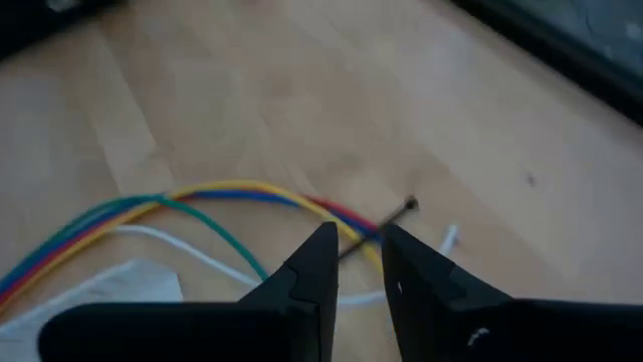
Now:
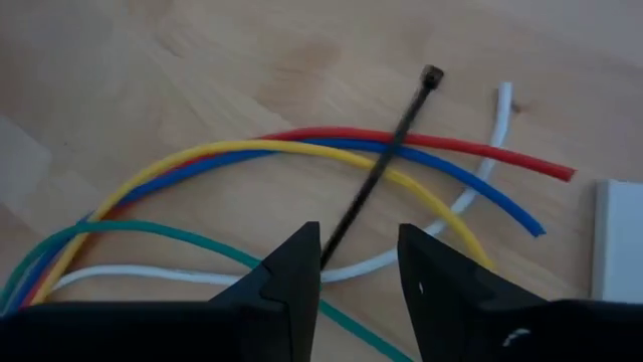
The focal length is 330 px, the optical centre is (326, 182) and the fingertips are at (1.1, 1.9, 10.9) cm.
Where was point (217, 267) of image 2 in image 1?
[241, 268]
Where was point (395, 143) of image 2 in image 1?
[375, 231]
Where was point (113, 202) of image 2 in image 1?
[187, 192]
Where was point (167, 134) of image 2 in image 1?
[241, 169]
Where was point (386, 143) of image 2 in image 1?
[370, 229]
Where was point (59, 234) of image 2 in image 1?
[134, 198]
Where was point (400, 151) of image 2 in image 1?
[376, 237]
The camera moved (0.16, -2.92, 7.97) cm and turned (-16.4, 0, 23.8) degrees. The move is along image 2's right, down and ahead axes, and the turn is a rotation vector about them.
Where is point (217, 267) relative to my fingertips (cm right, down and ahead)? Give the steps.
Same point in image 1: (241, 268)
Lens distortion: small
Corrected for the turn = (241, 268) rotated by (16.4, 0, -23.8) degrees = (266, 200)
Parallax in y = 200 - 267 = -67 px
Pixels from centre = 200 - 182 = 18 px
Depth = (focal length · move down - pixels from centre · move ahead) / parallax = (330 · (-2.92) - 18 · 7.97) / (-67) = (-963.6 - 143.46) / (-67) = -1107.06 / (-67) = 16.5 cm
Right of the camera = (x - centre x) · depth / focal length = (217 - 326) · 16.5 / 330 = -5.5 cm
Down from the camera = (y - centre y) · depth / focal length = (267 - 182) · 16.5 / 330 = 4.2 cm
From the fingertips = (right, down, depth) - fingertips = (-5.5, 4.2, 16.5) - (1.1, 1.9, 10.9) = (-6.6, 2.3, 5.6) cm
Would the fingertips close on that exact spot? no
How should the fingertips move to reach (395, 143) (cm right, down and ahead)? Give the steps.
Same point in image 1: (375, 231)
Lens distortion: small
Corrected for the turn = (375, 231) rotated by (16.4, 0, -23.8) degrees = (372, 114)
Parallax in y = 114 - 143 = -29 px
Pixels from centre = 114 - 182 = -68 px
Depth = (focal length · move down - pixels from centre · move ahead) / parallax = (330 · (-2.92) - (-68) · 7.97) / (-29) = (-963.6 - (-541.96)) / (-29) = -421.64 / (-29) = 14.5 cm
Right of the camera = (x - centre x) · depth / focal length = (395 - 326) · 14.5 / 330 = 3.0 cm
Down from the camera = (y - centre y) · depth / focal length = (143 - 182) · 14.5 / 330 = -1.7 cm
From the fingertips = (right, down, depth) - fingertips = (3.0, -1.7, 14.5) - (1.1, 1.9, 10.9) = (1.9, -3.6, 3.6) cm
Would the fingertips close on that exact spot? no
